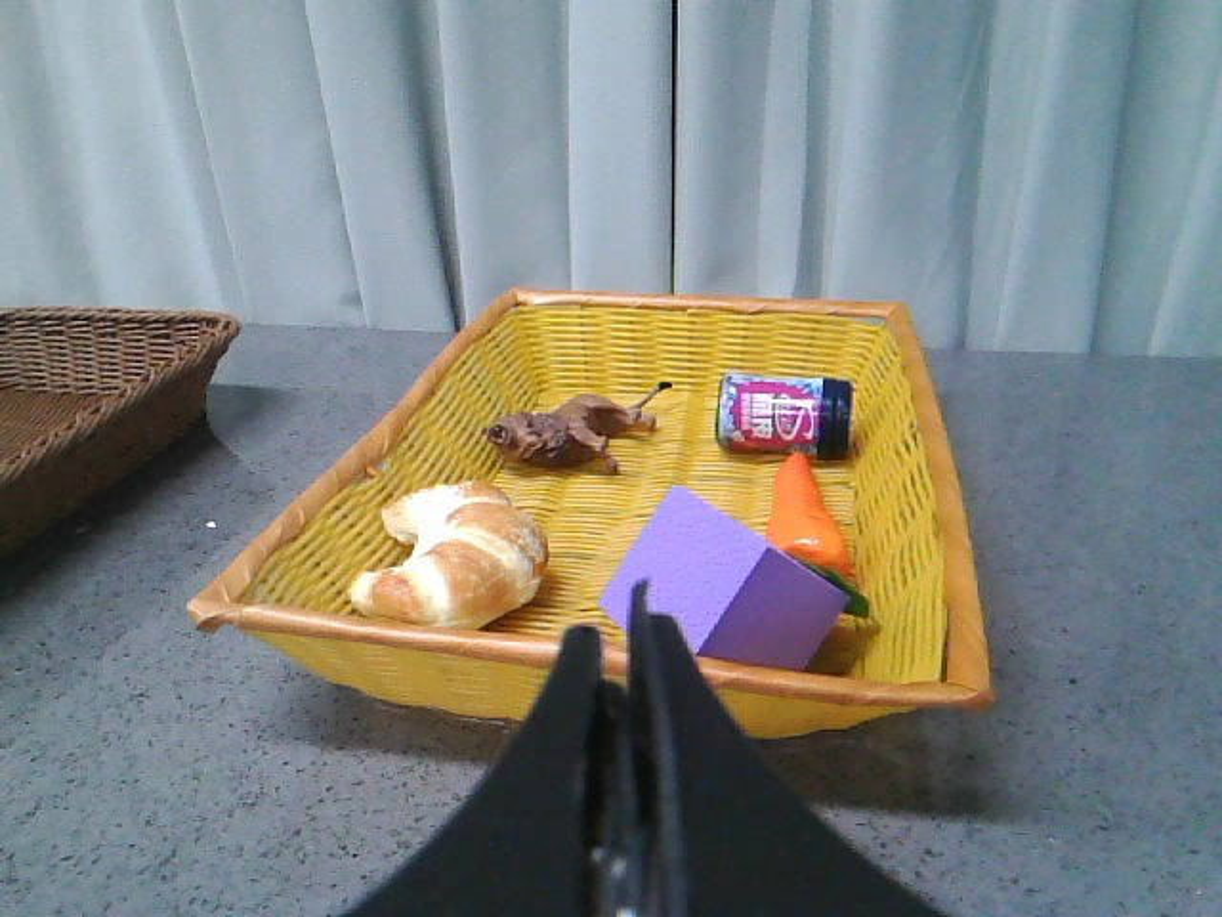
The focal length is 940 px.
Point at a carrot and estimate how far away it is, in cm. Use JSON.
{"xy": [804, 530], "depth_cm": 43.4}
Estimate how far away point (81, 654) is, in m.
0.444
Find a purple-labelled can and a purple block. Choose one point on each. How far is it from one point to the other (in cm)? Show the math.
Purple-labelled can: at (766, 411), depth ≈ 55.5 cm
Purple block: at (745, 602), depth ≈ 34.2 cm
Difference in the image plane ≈ 8.7 cm
Depth difference = 55.5 - 34.2 = 21.3 cm
Straight-line distance = √(difference in the image plane² + depth difference²) = √(8.7² + 21.3²) = 23.0 cm
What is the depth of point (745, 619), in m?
0.345
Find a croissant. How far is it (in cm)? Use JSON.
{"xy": [478, 564], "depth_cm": 40.9}
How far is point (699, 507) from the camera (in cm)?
36.7
